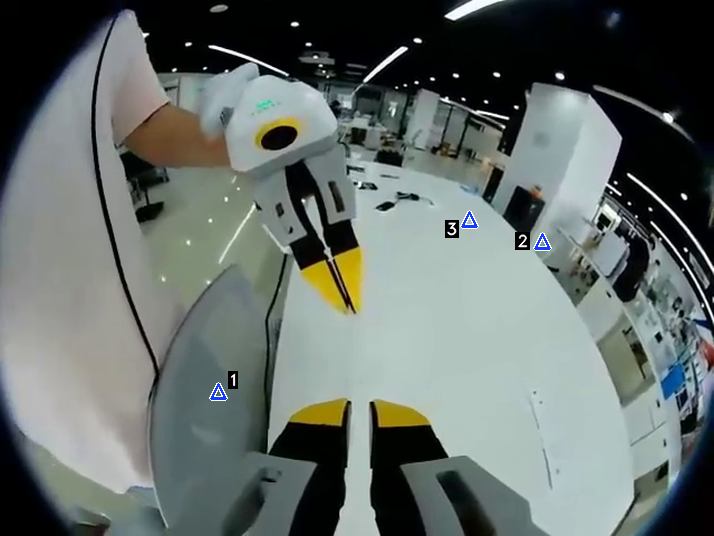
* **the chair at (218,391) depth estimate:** 11 inches.
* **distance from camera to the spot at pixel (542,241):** 81 inches.
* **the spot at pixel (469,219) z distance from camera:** 43 inches.
